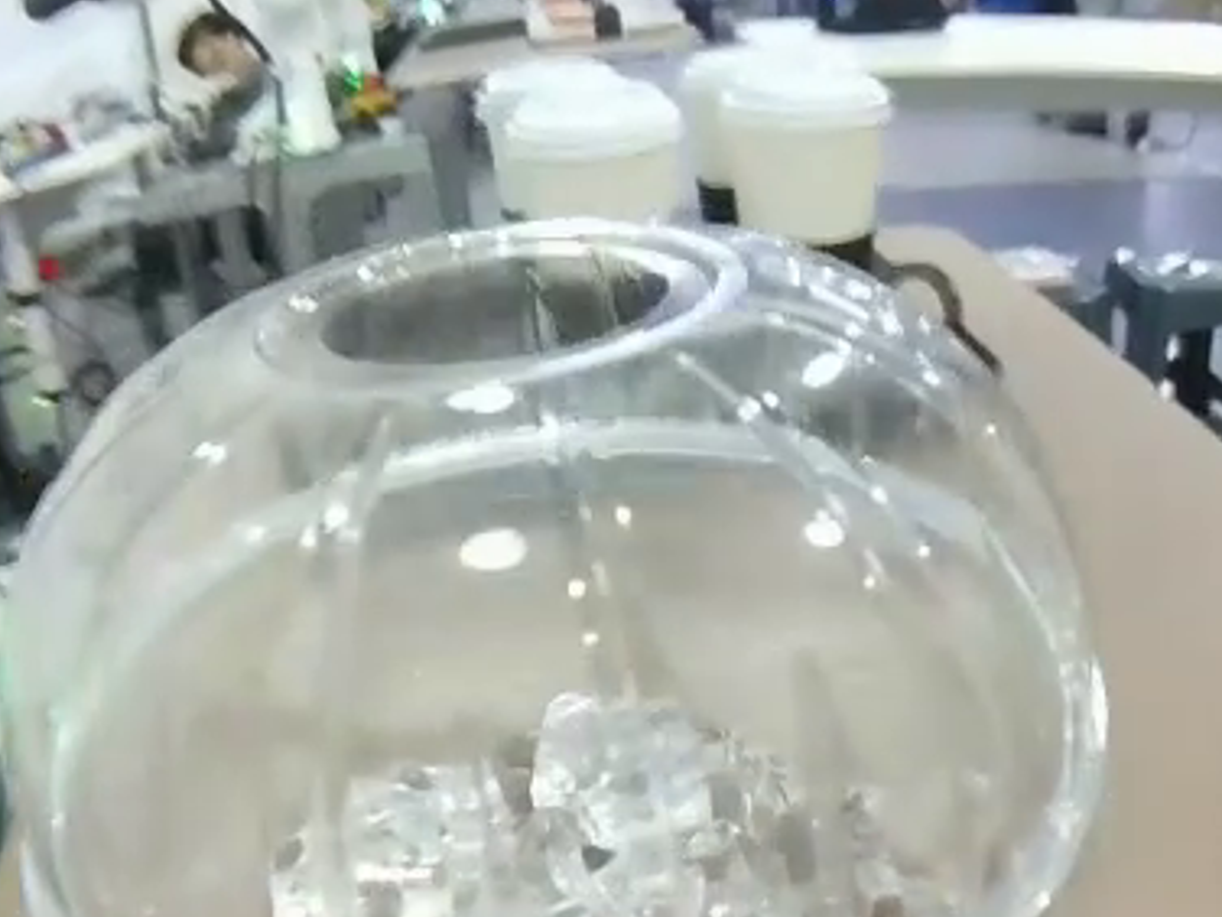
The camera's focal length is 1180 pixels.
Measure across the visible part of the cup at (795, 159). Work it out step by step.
True size ≈ 8.0 cm
Opposite edges: (729, 152), (878, 169)
Size in the image = √((878 − 729)² + (169 − 152)²) = 150 px
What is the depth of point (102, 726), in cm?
8.0
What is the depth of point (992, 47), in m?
1.868
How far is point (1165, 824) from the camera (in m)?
0.375
